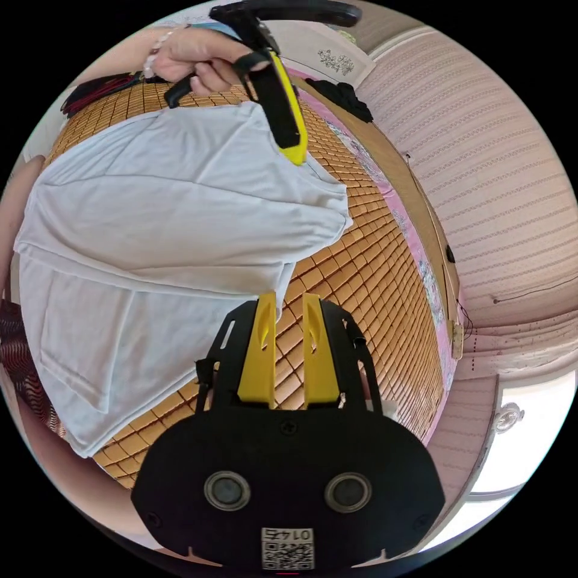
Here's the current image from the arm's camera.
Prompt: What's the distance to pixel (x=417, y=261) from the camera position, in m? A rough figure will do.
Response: The depth is 0.42 metres.

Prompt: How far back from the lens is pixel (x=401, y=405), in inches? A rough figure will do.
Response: That's 11 inches.

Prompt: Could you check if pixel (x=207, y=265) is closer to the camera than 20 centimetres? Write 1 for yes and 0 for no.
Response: 1

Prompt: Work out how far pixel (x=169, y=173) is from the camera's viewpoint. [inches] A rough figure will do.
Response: Roughly 5 inches.

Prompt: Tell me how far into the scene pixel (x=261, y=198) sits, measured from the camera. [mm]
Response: Maybe 195 millimetres.

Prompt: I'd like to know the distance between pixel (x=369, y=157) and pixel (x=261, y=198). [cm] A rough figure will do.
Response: The distance is about 53 centimetres.

